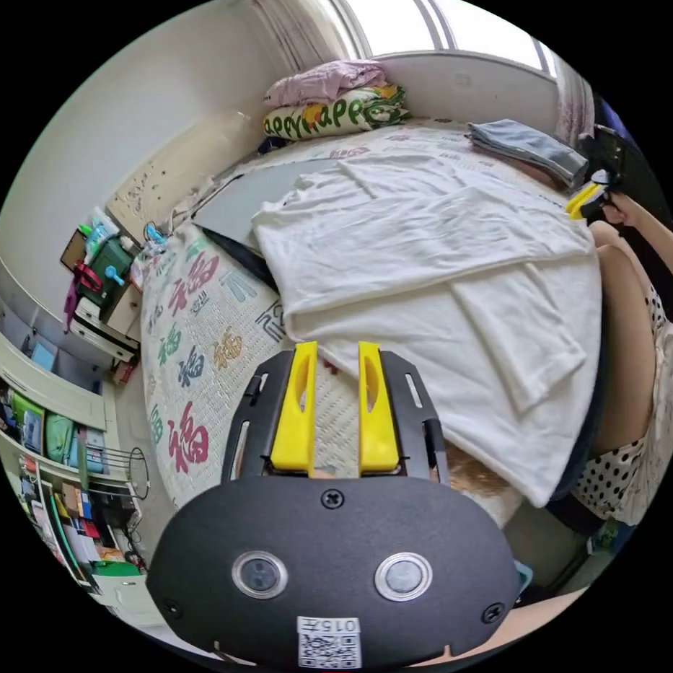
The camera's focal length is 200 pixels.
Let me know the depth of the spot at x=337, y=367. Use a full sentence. From the lens, the spot at x=337, y=367 is about 248 mm away.
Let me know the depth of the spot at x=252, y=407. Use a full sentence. From the lens, the spot at x=252, y=407 is about 78 mm away.
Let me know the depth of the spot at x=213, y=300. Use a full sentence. From the lens, the spot at x=213, y=300 is about 410 mm away.
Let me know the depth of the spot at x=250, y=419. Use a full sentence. From the lens, the spot at x=250, y=419 is about 73 mm away.
